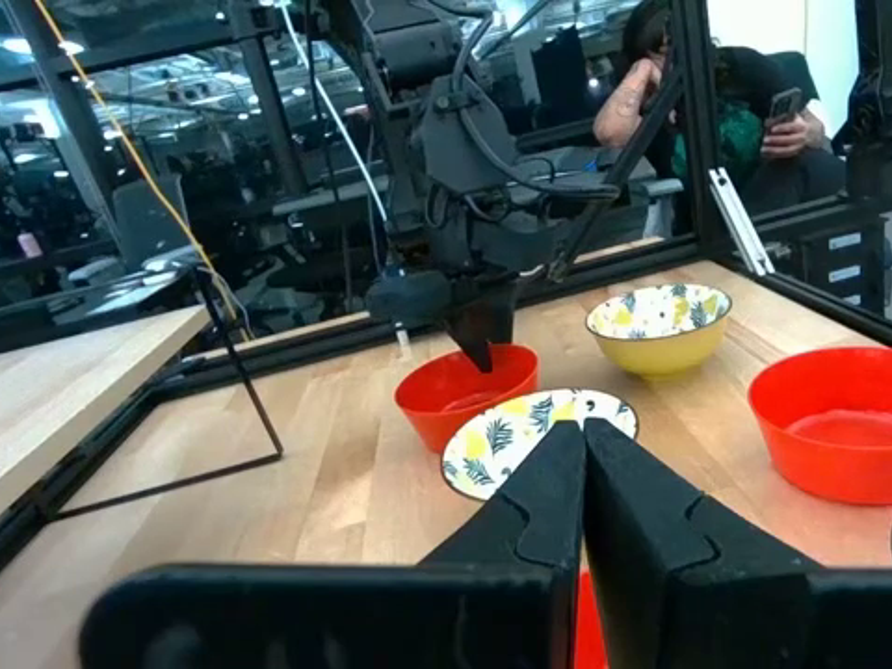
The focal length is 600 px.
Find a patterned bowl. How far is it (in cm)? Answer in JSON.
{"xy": [491, 445], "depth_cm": 40.0}
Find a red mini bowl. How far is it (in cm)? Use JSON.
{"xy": [866, 411], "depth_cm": 39.4}
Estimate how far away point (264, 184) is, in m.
3.25
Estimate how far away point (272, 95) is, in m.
2.16
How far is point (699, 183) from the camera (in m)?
0.76
